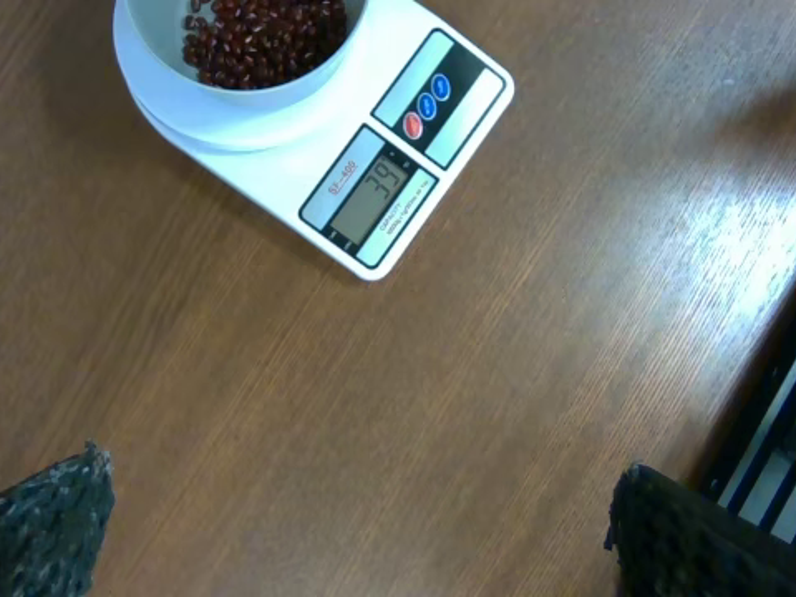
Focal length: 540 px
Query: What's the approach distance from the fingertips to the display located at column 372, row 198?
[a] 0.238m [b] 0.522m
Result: a
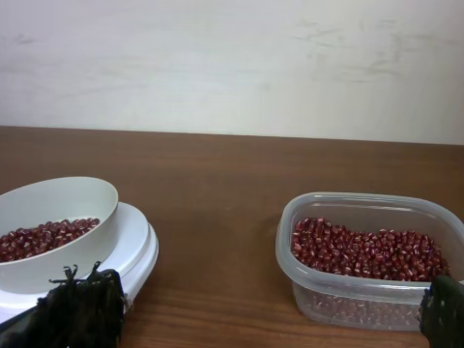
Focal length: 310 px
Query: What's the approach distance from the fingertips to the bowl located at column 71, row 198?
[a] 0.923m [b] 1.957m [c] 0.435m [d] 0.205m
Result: d
